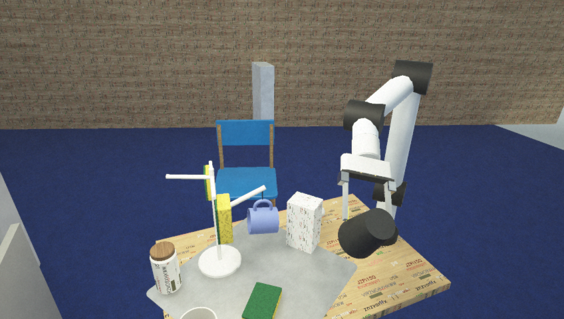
**Say the depth of the cup located at column 366, row 232. [millimetres]**
621 millimeters

**I'd like the distance from the camera to the box located at column 303, row 222. [millimetres]**
980 millimeters

**What's the difference between how far the point at column 299, row 203 is and how far the sponge located at column 223, row 218 is from the camera? [millimetres]**
193 millimeters

**Tell me the distance from the viewpoint to the mug located at column 263, row 218. [millimetres]**
913 millimeters

**How far back from the lens is the point at column 432, row 274? [millimetres]**
955 millimeters

**Which of the point at column 183, row 227 and the point at column 329, row 214 is at the greater distance from the camera?**
the point at column 183, row 227

**distance the point at column 432, row 274 and the box located at column 303, row 222
[millimetres]**
409 millimeters

**what's the real distance the point at column 183, row 227 to the cup located at column 366, row 232
[millimetres]**
2195 millimeters

